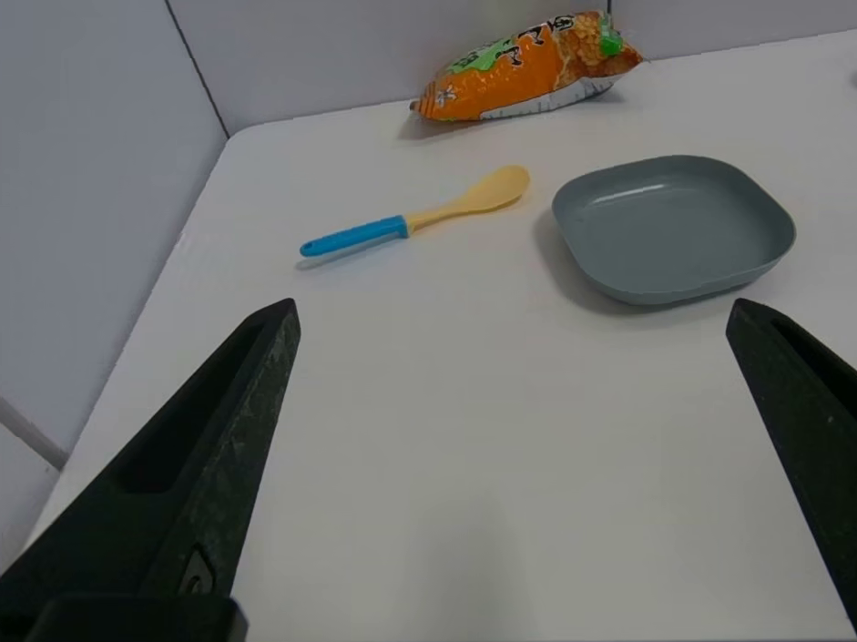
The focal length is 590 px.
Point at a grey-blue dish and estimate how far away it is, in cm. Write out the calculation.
Pixel: (676, 230)
Opposite edges: (571, 250), (778, 204)
Size in the image = sqrt((778 - 571)^2 + (250 - 204)^2) = 212 px
True size: about 13.1 cm
Depth = focal length * true size / size in the image = 590 * 13.1 / 212 = 36.5 cm
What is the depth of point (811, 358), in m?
0.10
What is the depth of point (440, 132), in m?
0.55
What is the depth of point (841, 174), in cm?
41.4
